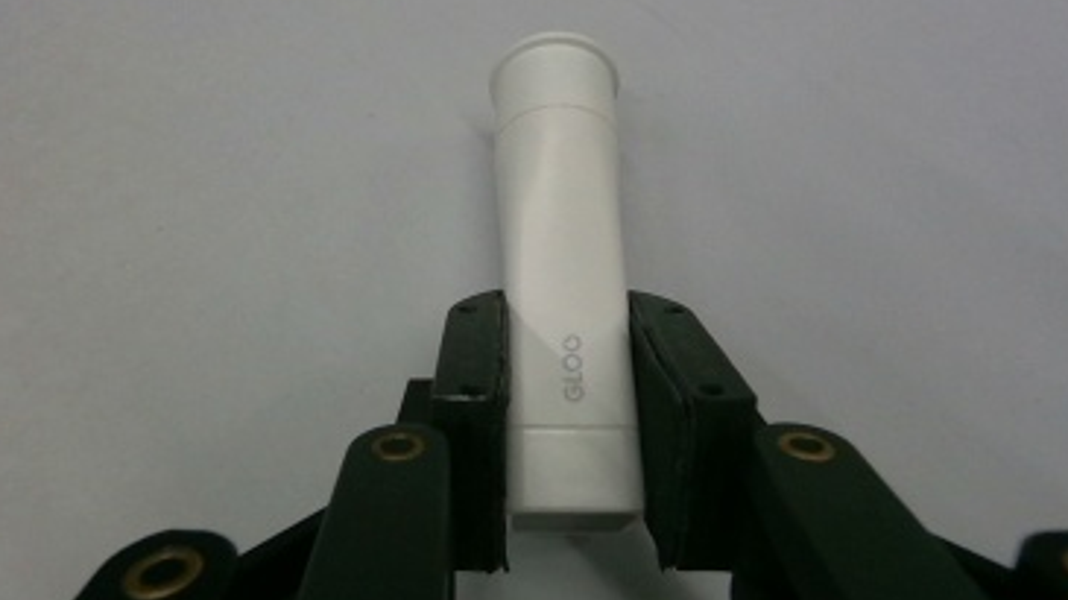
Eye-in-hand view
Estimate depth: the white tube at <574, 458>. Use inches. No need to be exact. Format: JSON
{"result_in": 3}
